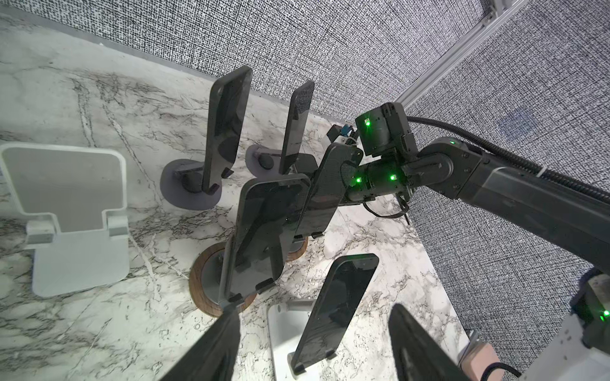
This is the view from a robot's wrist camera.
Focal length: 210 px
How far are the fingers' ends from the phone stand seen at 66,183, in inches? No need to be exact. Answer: 9
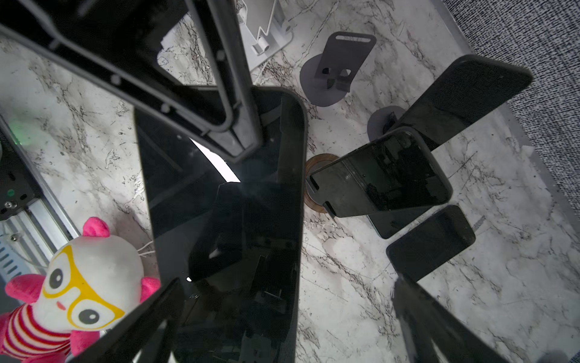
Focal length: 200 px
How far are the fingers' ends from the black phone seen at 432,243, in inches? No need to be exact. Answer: 14
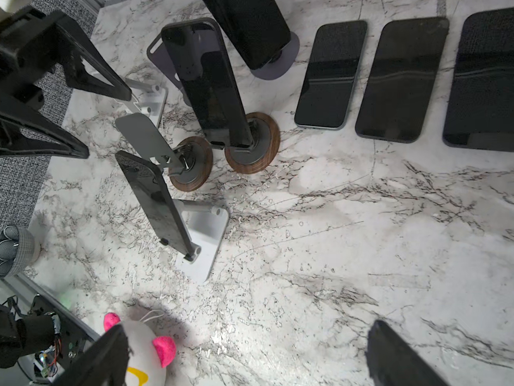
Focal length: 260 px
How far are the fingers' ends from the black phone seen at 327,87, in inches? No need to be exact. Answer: 14
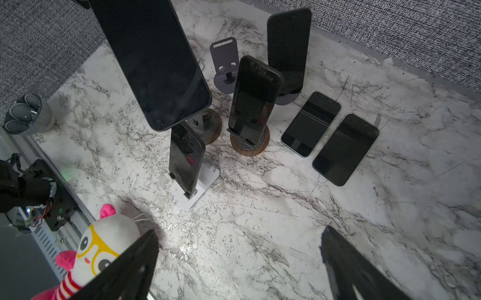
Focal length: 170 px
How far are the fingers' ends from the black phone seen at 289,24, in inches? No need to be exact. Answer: 12
